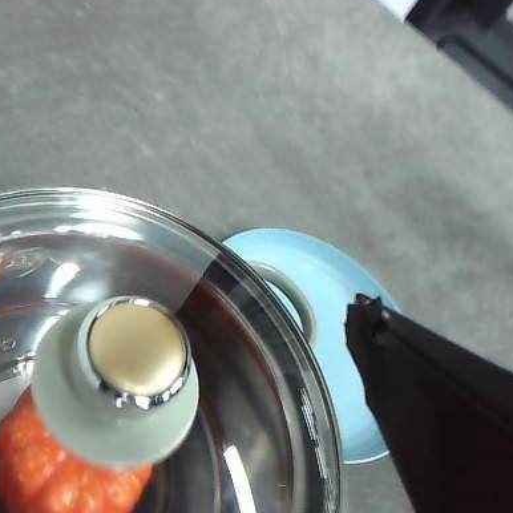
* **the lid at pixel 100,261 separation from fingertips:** 8.7 inches
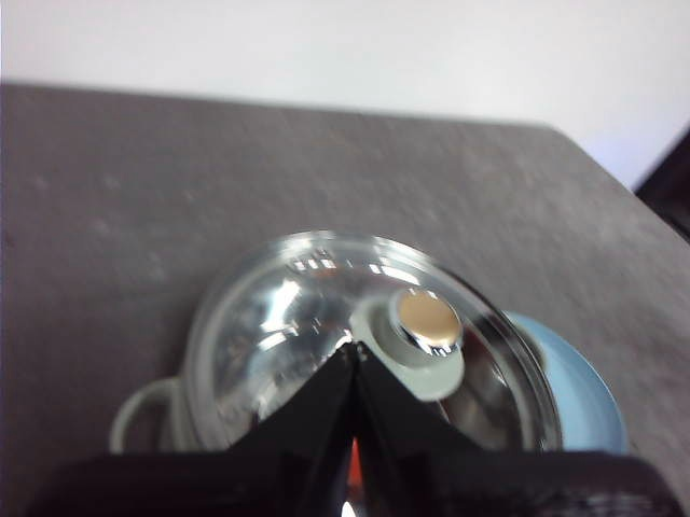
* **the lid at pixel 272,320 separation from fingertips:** 8.7 inches
